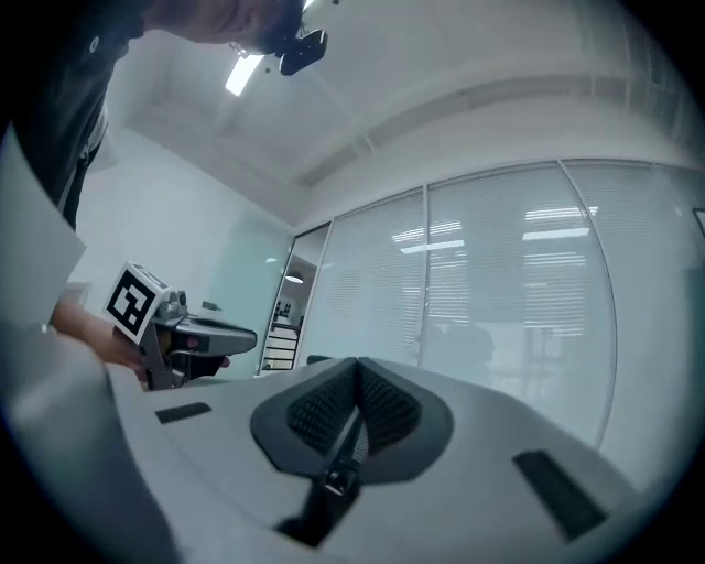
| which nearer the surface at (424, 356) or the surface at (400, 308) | The surface at (424, 356). |
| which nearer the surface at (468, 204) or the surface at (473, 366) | The surface at (473, 366). |
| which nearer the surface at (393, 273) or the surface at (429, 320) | The surface at (429, 320). |
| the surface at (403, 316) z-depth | 100.7 cm. |
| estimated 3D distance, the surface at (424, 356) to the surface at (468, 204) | 102.8 cm. |
